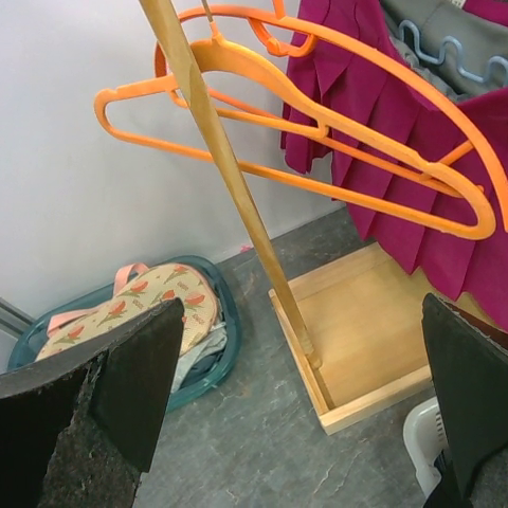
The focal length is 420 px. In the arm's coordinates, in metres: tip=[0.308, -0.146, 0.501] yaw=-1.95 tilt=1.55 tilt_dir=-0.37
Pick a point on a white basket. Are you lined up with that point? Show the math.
White basket: at (425, 441)
Spot straight below the gripper: (375, 501)
Error right in the picture ≈ 0.067 m
Error up in the picture ≈ 0.044 m
Picture right, in the arm's axes = (cos(yaw), sin(yaw)) = (cos(-1.95), sin(-1.95)) = (-0.370, -0.929)
Picture up, in the arm's axes = (-sin(yaw), cos(yaw)) = (0.929, -0.370)
Move = error right × picture right + error up × picture up = 0.067 × (-0.370, -0.929) + 0.044 × (0.929, -0.370) = (0.016, -0.079) m
Target = tip + move = (0.308, -0.146) + (0.016, -0.079) = (0.324, -0.225) m
Distance to move = √(0.016² + (-0.079)²) = 0.081 m
Lined up (within 0.02 m)? 0.081 ≥ 0.02, so no
